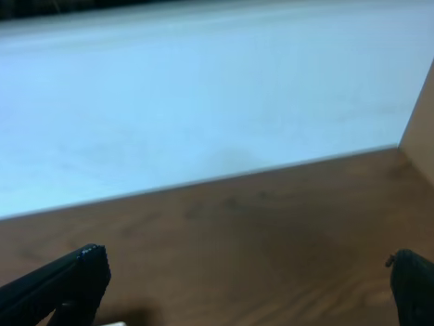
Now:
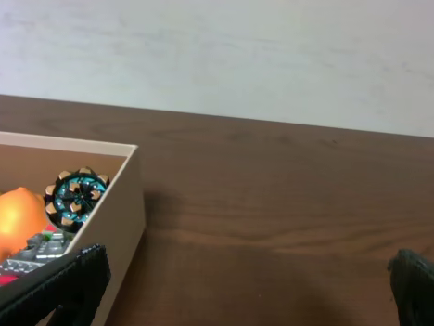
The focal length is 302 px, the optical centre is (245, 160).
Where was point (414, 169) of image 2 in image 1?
[334, 206]
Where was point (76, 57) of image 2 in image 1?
[27, 181]
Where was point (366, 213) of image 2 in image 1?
[298, 274]
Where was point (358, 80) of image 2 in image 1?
[279, 133]
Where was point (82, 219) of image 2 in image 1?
out of view
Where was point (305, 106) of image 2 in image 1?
[241, 161]
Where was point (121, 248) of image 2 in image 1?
out of view
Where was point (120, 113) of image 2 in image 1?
[86, 214]
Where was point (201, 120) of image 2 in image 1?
[157, 198]
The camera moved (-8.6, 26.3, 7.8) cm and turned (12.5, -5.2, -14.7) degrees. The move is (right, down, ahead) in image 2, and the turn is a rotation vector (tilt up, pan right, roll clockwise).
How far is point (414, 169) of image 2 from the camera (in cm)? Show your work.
Same point in image 1: (334, 206)
Lens distortion: small
With the camera's turn undone = (334, 206) rotated by (-12.5, 5.2, 14.7) degrees = (347, 307)
Parallax in y = 307 - 169 = 138 px
Pixels from centre = 307 - 160 = 147 px
Depth = (focal length * move down - pixels from centre * move ahead) / parallax = (302 * 26.3 - 147 * 7.8) / 138 = (7942.6 - 1146.6) / 138 = 6796 / 138 = 49.2 cm
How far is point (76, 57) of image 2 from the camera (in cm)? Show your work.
Same point in image 1: (27, 181)
Lens distortion: small
With the camera's turn undone = (27, 181) rotated by (-12.5, 5.2, 14.7) degrees = (56, 194)
Parallax in y = 194 - 57 = 137 px
Pixels from centre = 194 - 160 = 34 px
Depth = (focal length * move down - pixels from centre * move ahead) / parallax = (302 * 26.3 - 34 * 7.8) / 137 = (7942.6 - 265.2) / 137 = 7677.4 / 137 = 56.0 cm
